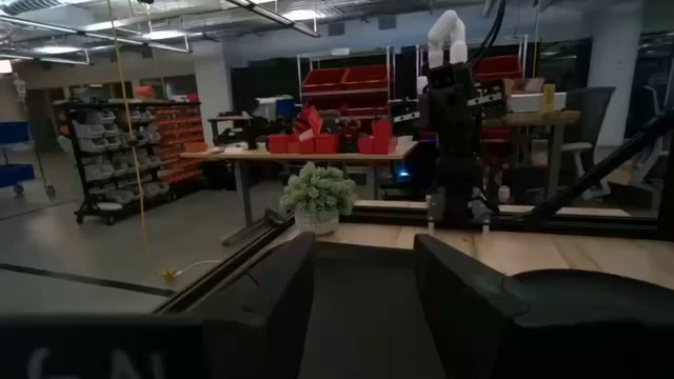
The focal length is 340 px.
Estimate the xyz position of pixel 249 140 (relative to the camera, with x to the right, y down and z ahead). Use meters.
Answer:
(-0.806, -0.466, 3.031)

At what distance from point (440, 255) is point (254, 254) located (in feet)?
1.871

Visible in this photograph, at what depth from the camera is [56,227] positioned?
3.740 meters

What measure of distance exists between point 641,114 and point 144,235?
5.952 meters

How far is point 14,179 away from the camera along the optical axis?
418.9 cm

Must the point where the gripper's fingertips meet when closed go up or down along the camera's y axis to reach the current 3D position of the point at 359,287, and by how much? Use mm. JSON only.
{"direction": "down", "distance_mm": 117}

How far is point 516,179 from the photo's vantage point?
2.394 m

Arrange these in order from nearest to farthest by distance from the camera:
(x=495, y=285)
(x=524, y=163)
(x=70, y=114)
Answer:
(x=495, y=285), (x=524, y=163), (x=70, y=114)

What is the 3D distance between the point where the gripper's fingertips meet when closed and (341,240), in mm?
579

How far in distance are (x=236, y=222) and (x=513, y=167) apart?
105.61 inches

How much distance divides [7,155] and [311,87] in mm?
3987

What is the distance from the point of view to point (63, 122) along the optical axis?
3.488m

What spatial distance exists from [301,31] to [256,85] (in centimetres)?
108.6

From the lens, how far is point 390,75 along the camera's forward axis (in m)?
4.916

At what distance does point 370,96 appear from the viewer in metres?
5.045

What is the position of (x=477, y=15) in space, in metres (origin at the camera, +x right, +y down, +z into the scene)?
(1.866, -2.405, 4.575)

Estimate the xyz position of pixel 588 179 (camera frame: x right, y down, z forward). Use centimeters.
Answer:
(46.1, -2.5, 62.6)

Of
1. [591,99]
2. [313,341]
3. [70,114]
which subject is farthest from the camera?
[70,114]

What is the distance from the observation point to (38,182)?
468.4 centimetres

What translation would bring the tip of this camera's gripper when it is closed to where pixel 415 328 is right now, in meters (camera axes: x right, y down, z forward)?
(0.078, 0.140, 0.287)

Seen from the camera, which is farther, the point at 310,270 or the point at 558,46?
the point at 558,46

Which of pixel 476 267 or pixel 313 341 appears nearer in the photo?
pixel 476 267

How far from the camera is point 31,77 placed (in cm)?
499.2

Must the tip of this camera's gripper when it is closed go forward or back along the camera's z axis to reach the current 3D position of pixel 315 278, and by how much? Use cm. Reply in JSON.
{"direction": "forward", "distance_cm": 41.2}

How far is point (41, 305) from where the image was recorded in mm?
2248

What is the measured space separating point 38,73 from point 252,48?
313.6cm

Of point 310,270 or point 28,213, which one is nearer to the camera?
point 310,270
